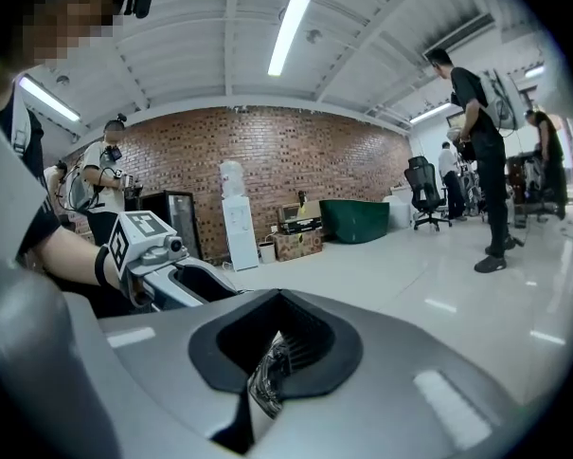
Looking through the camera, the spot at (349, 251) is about 1.7 m away.
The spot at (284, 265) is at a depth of 1.7 m.
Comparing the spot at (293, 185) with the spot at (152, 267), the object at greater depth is the spot at (293, 185).
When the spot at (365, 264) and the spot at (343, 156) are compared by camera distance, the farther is the spot at (343, 156).
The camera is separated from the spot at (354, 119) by 2.6 m.
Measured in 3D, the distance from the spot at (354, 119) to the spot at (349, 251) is 3.0 m.
